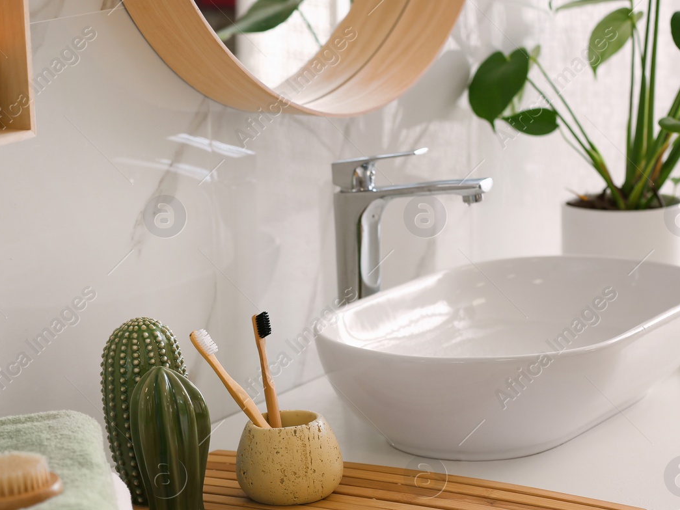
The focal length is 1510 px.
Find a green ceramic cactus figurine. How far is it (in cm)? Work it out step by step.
Location: (122, 387)
Edges: (134, 504), (142, 319)
Size in the image = √((142 - 134)² + (504 - 319)²) = 185 px
Real size ≈ 18.5 cm
Distance = focal length × real size / size in the image = 1510 × 18.5 / 185 = 151.0 cm
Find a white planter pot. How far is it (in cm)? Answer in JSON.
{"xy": [632, 232], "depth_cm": 229.9}
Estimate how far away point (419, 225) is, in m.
2.211
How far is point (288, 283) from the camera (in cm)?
195.5
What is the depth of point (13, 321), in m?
1.560
